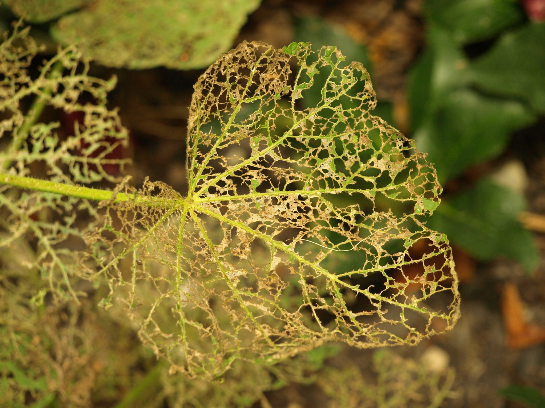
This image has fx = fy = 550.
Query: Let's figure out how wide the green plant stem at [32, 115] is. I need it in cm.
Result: 0.3
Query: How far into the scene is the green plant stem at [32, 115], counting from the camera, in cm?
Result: 15.8
